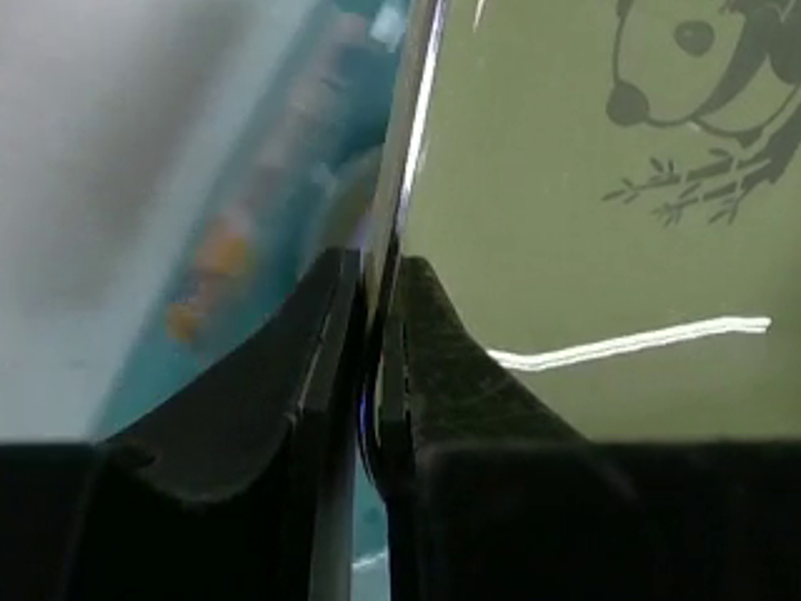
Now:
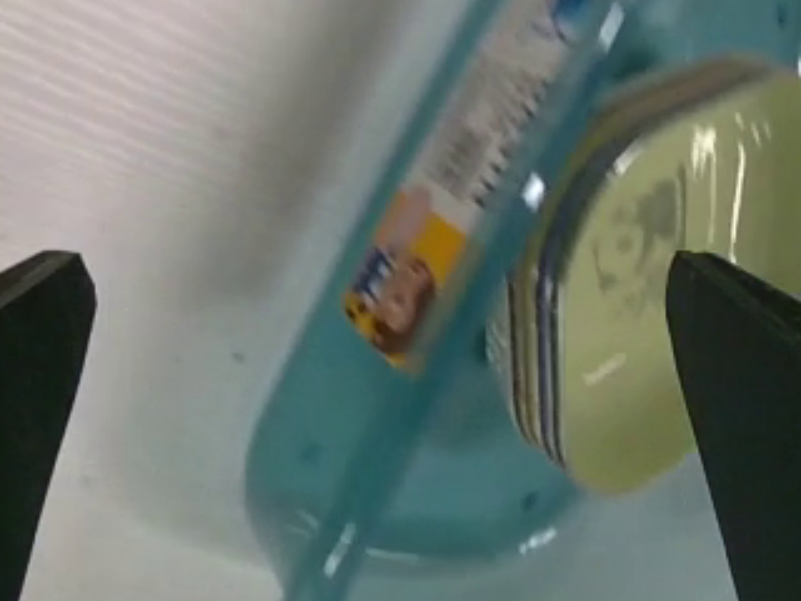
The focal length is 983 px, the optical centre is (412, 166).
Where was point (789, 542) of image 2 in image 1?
on the gripper
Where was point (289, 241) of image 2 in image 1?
[127, 262]
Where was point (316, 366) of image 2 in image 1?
[155, 375]
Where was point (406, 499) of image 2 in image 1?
hidden
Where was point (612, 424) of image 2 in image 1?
hidden
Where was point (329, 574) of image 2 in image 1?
hidden
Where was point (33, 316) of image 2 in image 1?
on the gripper
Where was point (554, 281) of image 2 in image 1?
hidden
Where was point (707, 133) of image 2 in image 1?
hidden
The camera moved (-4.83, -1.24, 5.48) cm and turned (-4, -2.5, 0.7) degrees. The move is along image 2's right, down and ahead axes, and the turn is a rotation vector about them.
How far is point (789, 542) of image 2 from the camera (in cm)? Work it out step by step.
In image 1: it moves with the camera, so can't triangulate
Depth by eye ≈ 10.6 cm
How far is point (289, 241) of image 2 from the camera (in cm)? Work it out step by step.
In image 1: (127, 262)
Lens distortion: small
Corrected for the turn = (127, 262) rotated by (4, 2.5, -0.7) degrees = (175, 196)
Parallax in x = 175 - 289 = -114 px
Pixels from centre = 175 - 412 = -237 px
Depth = (focal length · move right - pixels from centre · move ahead) / parallax = (983 · (-4.83) - (-237) · 5.48) / (-114) = (-4747.89 - (-1298.76)) / (-114) = -3449.13 / (-114) = 30.3 cm
